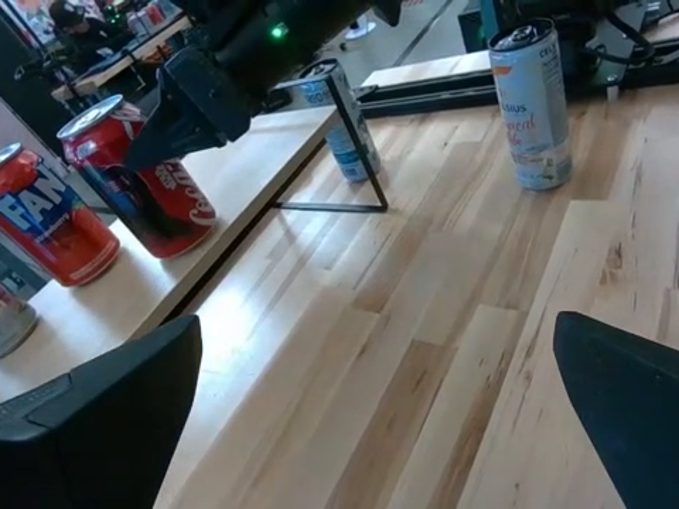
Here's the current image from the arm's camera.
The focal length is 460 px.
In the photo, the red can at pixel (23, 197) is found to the left of the gripper.
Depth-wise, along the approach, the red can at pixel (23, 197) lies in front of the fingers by 25.5cm.
